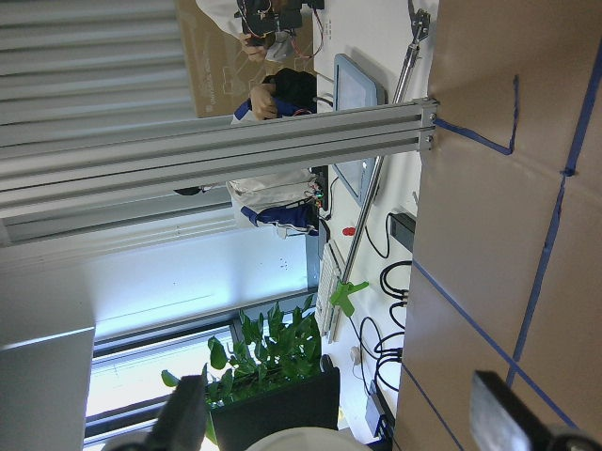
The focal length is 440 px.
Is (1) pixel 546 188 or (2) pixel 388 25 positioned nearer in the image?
(1) pixel 546 188

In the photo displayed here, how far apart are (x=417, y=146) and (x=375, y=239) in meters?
0.461

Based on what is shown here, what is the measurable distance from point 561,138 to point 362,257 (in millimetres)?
752

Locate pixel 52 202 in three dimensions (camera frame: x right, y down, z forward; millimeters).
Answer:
(-264, -24, 461)

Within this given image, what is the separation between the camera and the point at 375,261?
1.050 meters

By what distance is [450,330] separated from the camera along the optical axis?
654mm

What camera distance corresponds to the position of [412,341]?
783 millimetres

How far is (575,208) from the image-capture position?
0.405 meters

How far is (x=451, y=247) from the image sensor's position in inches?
23.99

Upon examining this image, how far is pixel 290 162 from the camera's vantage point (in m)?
0.538

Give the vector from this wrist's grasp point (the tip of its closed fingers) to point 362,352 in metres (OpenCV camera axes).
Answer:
(0.163, 0.315, 1.119)

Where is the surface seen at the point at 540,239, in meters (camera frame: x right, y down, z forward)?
(0.246, 0.014, 0.453)

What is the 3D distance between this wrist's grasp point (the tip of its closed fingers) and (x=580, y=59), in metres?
0.367

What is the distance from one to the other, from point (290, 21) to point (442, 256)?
0.765 m

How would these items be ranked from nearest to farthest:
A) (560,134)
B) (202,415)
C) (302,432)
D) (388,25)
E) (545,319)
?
(202,415) → (302,432) → (560,134) → (545,319) → (388,25)

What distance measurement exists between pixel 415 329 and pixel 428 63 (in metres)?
0.446

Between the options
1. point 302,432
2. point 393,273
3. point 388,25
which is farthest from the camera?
point 393,273

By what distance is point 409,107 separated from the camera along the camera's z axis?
56.1 cm

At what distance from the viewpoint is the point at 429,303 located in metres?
0.697

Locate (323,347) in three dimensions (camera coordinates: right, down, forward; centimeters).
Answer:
(7.9, 47.6, 171.0)

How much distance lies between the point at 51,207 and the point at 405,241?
59.4 centimetres

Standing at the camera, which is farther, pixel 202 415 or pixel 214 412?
pixel 214 412

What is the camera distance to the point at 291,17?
1.095 metres

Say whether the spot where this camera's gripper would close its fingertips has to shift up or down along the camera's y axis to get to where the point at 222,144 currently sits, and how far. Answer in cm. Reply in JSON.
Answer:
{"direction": "up", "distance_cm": 15.1}

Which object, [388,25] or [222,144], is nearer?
[222,144]

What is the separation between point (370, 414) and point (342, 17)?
1.039 m

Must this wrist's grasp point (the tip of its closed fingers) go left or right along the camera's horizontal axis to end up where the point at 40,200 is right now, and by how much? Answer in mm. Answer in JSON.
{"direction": "left", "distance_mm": 286}
